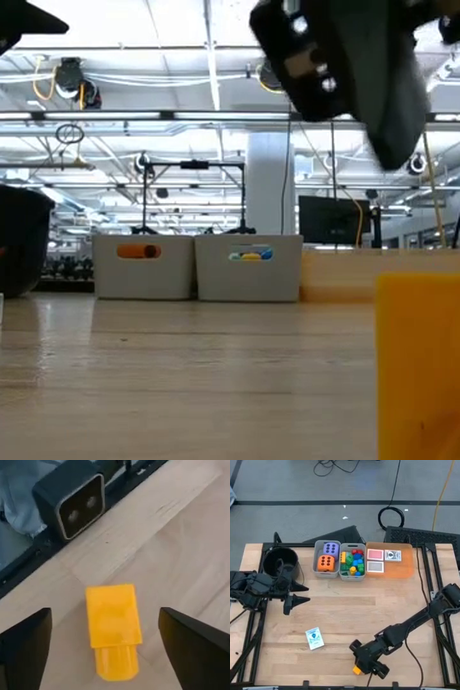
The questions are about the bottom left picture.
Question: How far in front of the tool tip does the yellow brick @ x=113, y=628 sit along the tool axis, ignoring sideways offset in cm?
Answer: About 1.9 cm along the axis.

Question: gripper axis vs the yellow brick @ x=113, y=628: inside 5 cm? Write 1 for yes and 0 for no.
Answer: 1

